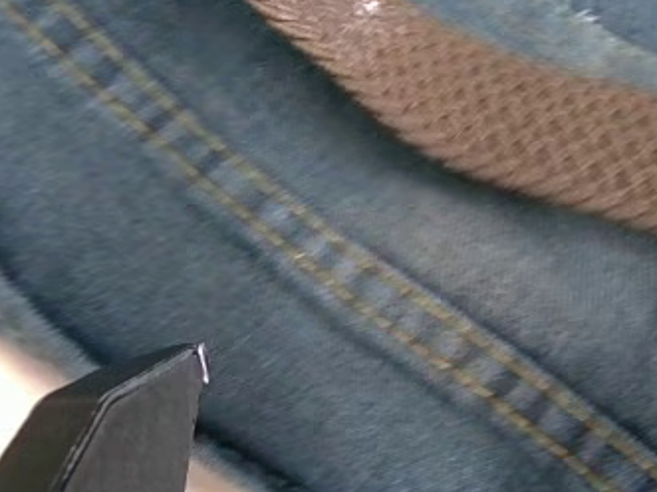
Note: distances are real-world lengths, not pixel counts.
The vector from pixel (656,417) to pixel (517,233) has a length of 37 millimetres.
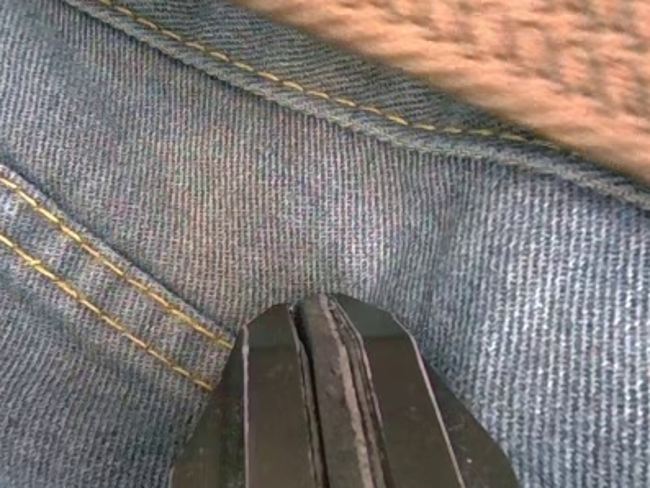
The vector from pixel (374,154) to pixel (437,249) has a length of 18 millimetres.
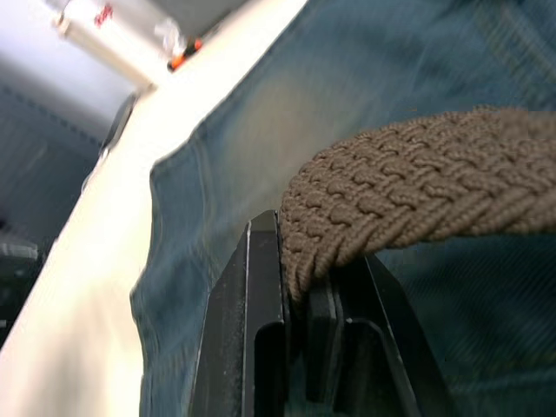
The vector from pixel (526,377) to pixel (299,269) has a length of 67 millimetres.
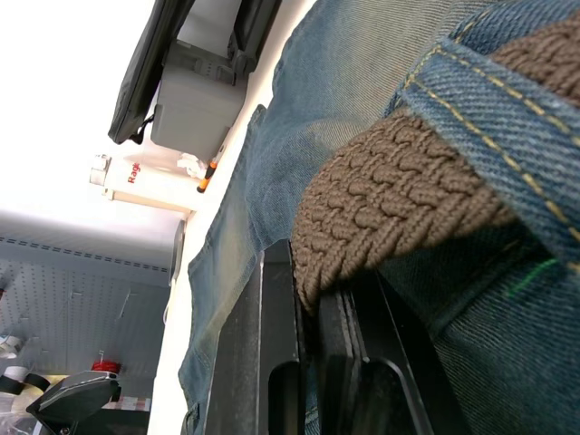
The vector from pixel (397,159) to pixel (113,121) has a length of 558 millimetres.
